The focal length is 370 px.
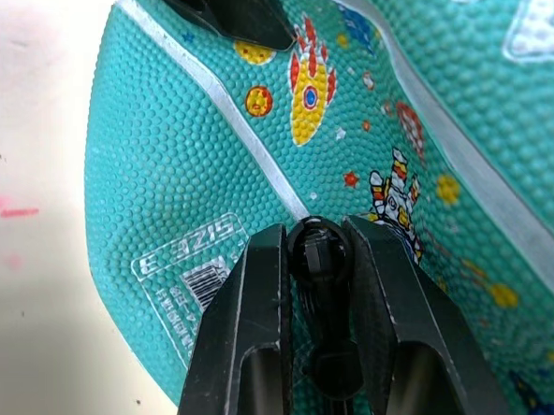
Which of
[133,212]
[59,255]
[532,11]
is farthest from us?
[59,255]

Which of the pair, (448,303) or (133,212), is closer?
(448,303)

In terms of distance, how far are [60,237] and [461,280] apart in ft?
0.499

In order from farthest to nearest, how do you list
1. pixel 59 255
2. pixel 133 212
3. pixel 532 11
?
pixel 59 255 > pixel 133 212 > pixel 532 11

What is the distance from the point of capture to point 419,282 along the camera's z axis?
70 mm

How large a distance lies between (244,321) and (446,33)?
6.1 cm

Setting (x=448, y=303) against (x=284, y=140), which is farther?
(x=284, y=140)

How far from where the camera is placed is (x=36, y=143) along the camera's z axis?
0.167 m

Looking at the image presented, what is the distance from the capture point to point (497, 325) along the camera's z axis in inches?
2.77

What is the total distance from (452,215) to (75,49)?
0.653 ft

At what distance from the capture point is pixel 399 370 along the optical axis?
0.061m

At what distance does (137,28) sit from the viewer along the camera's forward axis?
0.101 m

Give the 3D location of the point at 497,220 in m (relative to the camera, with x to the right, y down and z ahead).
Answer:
(0.039, 0.002, 0.065)

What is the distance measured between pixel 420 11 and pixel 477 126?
2.3cm

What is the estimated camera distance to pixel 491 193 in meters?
0.065

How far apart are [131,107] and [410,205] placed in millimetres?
79

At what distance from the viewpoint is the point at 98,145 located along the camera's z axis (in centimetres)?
10.2

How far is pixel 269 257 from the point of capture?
0.078 metres

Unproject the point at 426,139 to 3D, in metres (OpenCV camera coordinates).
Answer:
(0.030, -0.014, 0.074)

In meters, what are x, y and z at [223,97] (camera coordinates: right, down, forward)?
(-0.015, -0.030, 0.102)

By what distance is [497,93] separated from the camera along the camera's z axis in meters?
0.060

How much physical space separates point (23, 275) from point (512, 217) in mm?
167

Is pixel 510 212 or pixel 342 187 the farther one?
pixel 342 187
